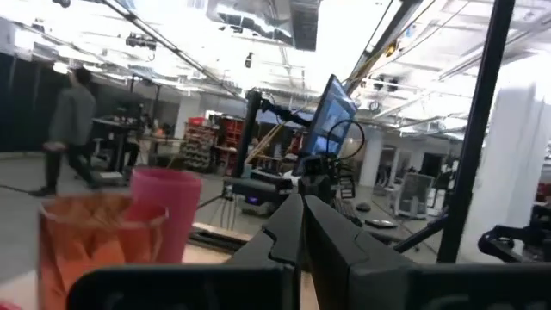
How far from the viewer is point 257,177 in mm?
1320

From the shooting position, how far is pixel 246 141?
126.0cm

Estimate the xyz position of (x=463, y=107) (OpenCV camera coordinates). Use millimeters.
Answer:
(3262, -887, 4854)

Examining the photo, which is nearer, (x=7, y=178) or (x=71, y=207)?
(x=71, y=207)

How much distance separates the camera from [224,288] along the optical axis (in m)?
0.036

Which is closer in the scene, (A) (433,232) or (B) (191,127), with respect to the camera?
(A) (433,232)

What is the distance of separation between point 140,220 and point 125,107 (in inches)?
175.37

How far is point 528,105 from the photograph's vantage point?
134.39 inches

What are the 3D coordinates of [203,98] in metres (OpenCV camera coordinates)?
(-1.366, -1.087, 5.126)

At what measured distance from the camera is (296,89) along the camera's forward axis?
16.591 feet

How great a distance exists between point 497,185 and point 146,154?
4884mm

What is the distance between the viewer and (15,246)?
1.851 metres

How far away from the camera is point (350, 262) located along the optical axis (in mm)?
59

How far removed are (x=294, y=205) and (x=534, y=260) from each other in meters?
1.038

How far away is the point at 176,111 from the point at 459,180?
4.991 m

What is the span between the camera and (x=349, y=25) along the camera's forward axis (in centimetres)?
347.7

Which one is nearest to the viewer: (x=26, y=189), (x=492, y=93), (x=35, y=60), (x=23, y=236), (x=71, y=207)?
(x=71, y=207)

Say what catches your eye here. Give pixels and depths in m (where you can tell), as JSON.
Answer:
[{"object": "orange cup", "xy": [99, 246], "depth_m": 0.187}, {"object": "tumbler", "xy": [171, 208]}]
